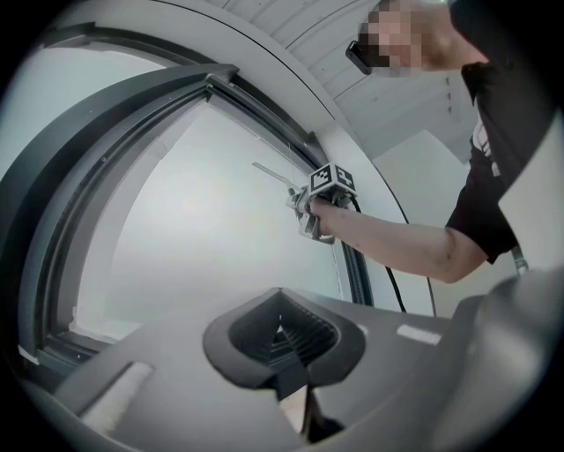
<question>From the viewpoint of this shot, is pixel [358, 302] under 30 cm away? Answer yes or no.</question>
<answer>no</answer>
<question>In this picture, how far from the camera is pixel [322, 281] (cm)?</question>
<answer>Approximately 45.0 cm.</answer>
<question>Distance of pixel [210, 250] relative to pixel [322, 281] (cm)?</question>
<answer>Estimated: 38.7 cm.</answer>
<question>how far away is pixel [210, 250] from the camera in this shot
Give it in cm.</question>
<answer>That's 23.3 cm.</answer>
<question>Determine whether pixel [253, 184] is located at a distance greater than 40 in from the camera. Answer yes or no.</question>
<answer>no</answer>
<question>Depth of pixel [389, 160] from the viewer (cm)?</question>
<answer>Maybe 59.2 cm.</answer>
